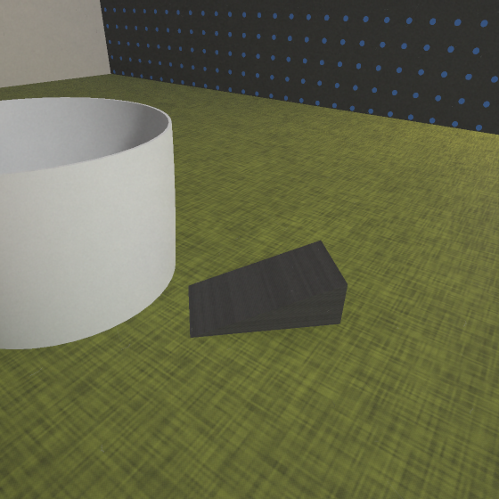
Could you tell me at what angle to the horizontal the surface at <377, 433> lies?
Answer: 0 degrees.
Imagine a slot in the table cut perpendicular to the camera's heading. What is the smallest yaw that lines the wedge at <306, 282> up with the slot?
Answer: 9 degrees.
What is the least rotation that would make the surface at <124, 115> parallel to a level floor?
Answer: 89 degrees.
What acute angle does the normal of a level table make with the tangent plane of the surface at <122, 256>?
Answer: 3 degrees.
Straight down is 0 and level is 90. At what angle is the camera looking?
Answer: 58 degrees.
